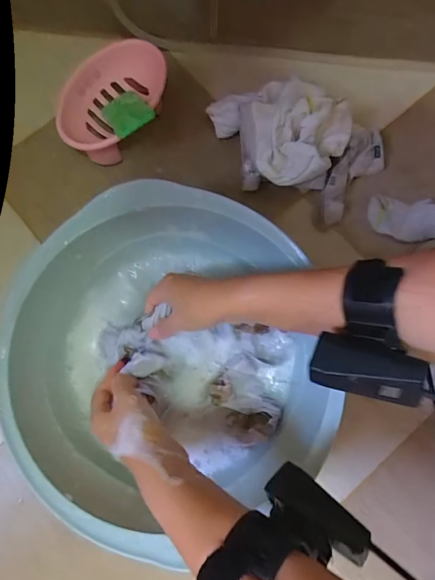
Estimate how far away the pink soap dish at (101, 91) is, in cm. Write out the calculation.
Opposite edges: (152, 44), (73, 148)
Real size ≈ 16.4 cm
Size in the image = √((152 - 73)² + (148 - 44)²) = 131 px
Focal length ≈ 390 px
Depth = focal length × real size / size in the image = 390 × 16.4 / 131 = 48.8 cm
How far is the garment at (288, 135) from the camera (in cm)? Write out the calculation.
Opposite edges: (207, 114), (351, 115)
Real size ≈ 17.7 cm
Size in the image = √((351 - 207)² + (115 - 114)²) = 144 px
Depth = focal length × real size / size in the image = 390 × 17.7 / 144 = 47.9 cm
